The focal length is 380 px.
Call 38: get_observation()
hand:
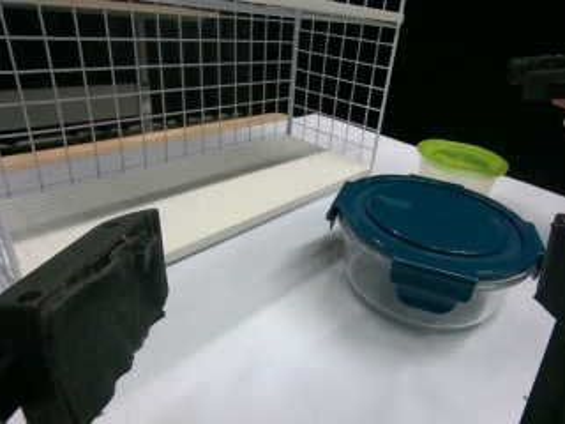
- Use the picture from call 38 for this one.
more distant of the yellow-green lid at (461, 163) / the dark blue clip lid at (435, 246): the yellow-green lid
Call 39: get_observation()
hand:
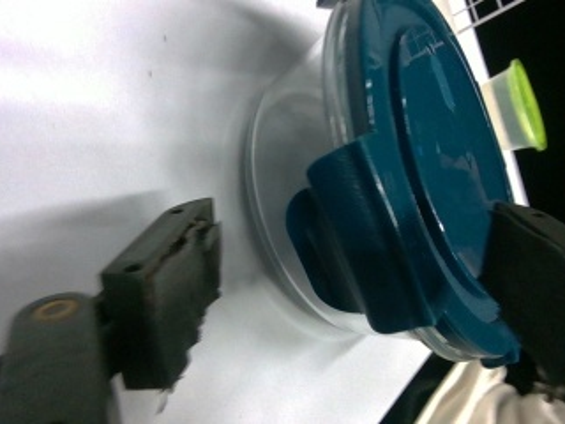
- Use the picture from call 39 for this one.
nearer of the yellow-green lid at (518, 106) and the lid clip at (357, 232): the lid clip
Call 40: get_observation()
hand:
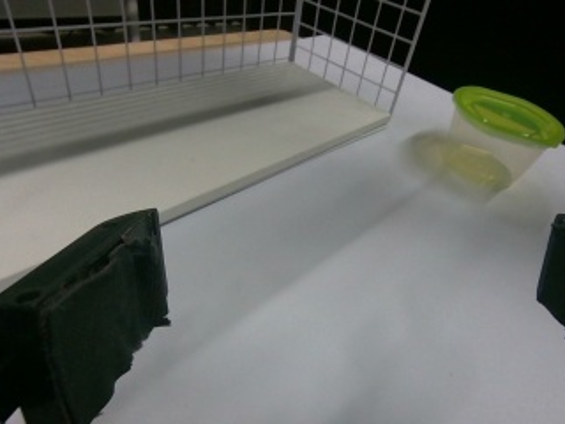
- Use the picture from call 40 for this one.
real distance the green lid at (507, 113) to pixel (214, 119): 272 mm
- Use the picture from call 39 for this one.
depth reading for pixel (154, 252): 70 mm
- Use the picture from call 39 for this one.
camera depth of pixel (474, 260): 109 mm
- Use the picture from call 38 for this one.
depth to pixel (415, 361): 243 mm
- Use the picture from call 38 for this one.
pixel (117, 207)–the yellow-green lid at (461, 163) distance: 358 mm
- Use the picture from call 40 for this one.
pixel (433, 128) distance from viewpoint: 426 mm
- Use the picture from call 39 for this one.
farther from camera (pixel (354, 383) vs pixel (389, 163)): pixel (354, 383)
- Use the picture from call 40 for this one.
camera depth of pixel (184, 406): 171 mm
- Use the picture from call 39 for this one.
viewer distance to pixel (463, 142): 150 mm
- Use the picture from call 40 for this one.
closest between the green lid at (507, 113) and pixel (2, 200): pixel (2, 200)
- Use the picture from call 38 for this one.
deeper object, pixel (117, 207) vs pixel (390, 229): pixel (117, 207)
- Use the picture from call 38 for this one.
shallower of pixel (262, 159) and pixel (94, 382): pixel (94, 382)
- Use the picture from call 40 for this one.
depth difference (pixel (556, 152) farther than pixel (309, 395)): 250 mm
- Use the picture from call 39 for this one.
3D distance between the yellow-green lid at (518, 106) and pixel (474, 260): 344 mm
